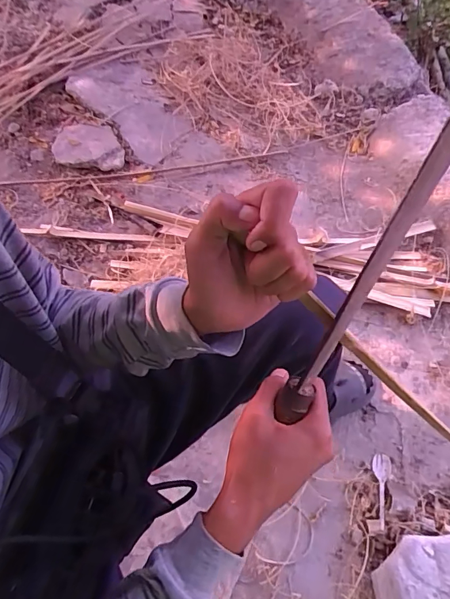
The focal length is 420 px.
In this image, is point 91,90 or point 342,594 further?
point 91,90

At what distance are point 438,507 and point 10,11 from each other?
93.84 inches

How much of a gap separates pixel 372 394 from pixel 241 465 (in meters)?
0.73

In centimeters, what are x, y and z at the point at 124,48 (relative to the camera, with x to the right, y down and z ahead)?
(-37.6, -94.1, 158.8)

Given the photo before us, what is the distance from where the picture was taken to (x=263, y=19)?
5.796 ft

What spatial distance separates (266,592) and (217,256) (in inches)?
31.73

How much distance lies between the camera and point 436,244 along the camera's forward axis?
120.0 centimetres

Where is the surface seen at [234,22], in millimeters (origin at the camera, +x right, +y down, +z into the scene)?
(39, -1151, 1760)

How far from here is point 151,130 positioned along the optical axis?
1442 mm

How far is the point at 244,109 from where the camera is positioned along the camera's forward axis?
1.49 meters

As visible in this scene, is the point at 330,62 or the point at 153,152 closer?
the point at 153,152

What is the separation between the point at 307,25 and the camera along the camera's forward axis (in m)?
1.65

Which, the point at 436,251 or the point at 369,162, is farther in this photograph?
the point at 369,162

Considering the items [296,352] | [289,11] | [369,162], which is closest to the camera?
[296,352]

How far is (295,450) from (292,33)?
1771 mm

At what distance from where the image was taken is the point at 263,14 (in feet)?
5.80

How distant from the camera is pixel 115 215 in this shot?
1247 millimetres

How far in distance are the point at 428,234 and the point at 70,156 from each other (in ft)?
3.62

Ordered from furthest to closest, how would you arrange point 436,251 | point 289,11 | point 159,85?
point 289,11 > point 159,85 > point 436,251

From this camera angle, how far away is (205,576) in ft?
1.07

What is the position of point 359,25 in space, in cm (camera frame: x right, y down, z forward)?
(50.8, -103.6, 160.2)

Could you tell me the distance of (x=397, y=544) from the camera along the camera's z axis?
82.4 centimetres

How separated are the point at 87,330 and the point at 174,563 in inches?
8.70
